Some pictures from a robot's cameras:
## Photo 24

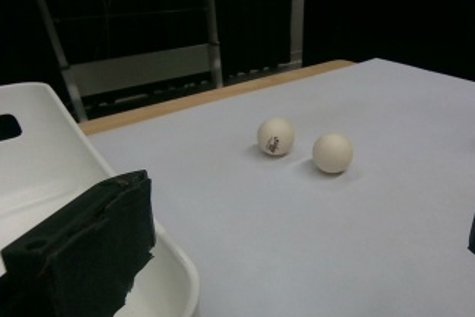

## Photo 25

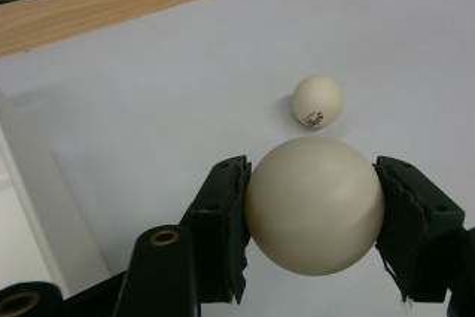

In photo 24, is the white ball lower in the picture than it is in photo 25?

Yes.

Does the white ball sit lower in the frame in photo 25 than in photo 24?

No.

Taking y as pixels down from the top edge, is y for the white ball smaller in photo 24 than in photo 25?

No.

